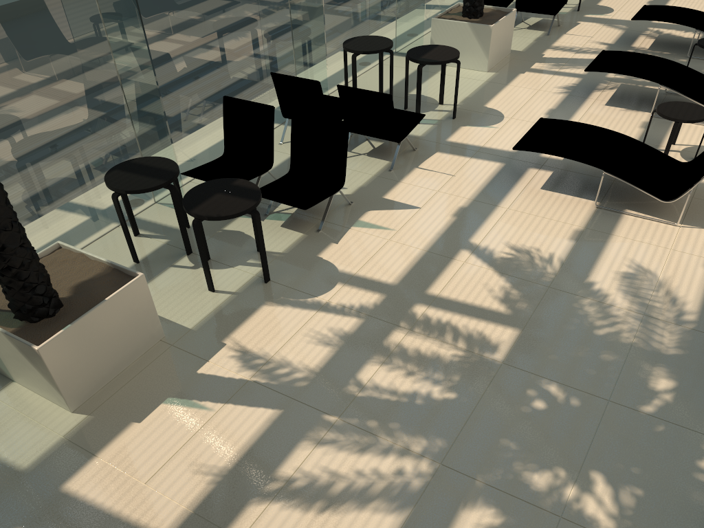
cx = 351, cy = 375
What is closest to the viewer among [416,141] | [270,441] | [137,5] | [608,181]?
[270,441]

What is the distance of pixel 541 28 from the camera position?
10.8 m

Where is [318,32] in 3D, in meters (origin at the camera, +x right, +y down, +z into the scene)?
(-0.42, -4.29, 7.50)

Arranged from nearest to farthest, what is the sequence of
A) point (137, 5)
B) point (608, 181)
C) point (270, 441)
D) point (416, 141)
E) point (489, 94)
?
1. point (270, 441)
2. point (137, 5)
3. point (608, 181)
4. point (416, 141)
5. point (489, 94)

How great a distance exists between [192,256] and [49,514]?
2951 millimetres

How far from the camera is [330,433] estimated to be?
14.0 ft

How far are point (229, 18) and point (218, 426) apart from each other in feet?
16.4

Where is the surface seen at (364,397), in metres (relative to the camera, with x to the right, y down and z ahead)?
(0.09, 0.17, 4.51)

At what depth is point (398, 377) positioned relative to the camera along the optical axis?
4650 mm

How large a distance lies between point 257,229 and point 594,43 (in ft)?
26.9

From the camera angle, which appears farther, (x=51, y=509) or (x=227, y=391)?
(x=227, y=391)

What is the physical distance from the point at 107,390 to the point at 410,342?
95.6 inches

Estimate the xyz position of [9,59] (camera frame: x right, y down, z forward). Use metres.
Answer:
(-2.79, -2.58, 4.88)

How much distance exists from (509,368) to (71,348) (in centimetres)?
326

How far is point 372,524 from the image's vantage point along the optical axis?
3.74m

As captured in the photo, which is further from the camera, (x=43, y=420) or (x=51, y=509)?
(x=43, y=420)

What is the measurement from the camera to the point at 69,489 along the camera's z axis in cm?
401

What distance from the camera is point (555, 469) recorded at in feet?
13.1

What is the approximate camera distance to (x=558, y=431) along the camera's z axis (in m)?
4.22

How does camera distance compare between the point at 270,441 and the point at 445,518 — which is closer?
the point at 445,518

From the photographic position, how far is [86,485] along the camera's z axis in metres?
4.03

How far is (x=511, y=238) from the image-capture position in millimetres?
5977

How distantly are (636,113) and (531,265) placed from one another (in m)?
4.04
